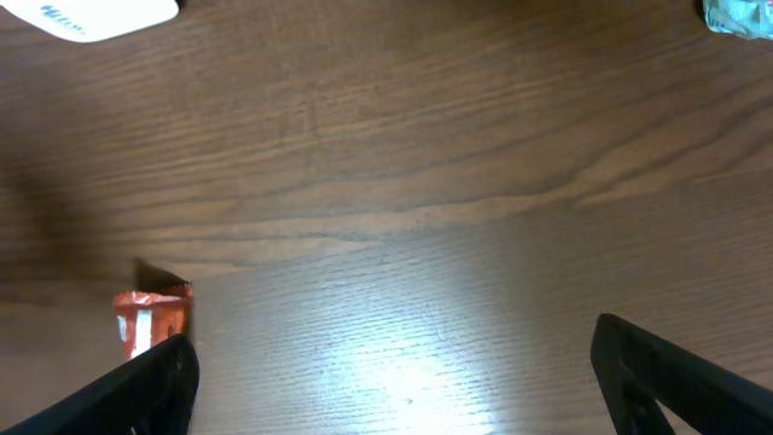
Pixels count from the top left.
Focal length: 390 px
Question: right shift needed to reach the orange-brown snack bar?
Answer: no

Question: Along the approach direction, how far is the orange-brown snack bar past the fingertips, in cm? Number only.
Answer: 16.0

